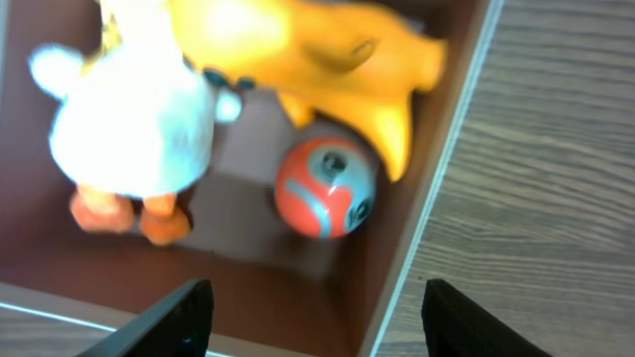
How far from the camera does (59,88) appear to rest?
0.149 m

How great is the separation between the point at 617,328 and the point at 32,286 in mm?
391

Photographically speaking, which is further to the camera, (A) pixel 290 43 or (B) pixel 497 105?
(B) pixel 497 105

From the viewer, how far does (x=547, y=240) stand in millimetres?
250

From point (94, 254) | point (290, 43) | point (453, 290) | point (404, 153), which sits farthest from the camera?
point (94, 254)

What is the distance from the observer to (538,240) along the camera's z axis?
0.820 ft

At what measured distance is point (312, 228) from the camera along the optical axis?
0.615ft

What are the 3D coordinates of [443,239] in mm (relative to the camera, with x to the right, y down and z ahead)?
(91, 44, 247)

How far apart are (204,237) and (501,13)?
0.249 metres

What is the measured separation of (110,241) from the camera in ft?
0.718

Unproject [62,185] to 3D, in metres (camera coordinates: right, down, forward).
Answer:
(-0.158, 0.004, 0.205)

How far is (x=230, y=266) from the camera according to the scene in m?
0.233

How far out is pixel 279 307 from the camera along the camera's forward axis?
20.2 centimetres

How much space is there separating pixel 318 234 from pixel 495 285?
0.513 ft

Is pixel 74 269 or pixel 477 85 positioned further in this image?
pixel 477 85

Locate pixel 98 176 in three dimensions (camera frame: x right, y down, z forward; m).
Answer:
(-0.104, -0.001, 0.158)

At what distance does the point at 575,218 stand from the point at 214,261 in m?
0.261

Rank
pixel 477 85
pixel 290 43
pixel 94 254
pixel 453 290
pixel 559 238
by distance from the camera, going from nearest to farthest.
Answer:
pixel 453 290
pixel 290 43
pixel 94 254
pixel 477 85
pixel 559 238

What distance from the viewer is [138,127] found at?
0.501 ft

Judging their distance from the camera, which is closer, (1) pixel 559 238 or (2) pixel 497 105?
(2) pixel 497 105

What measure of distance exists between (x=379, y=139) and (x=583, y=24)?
167 millimetres

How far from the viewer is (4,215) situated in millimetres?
166

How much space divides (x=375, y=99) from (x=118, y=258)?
0.581ft
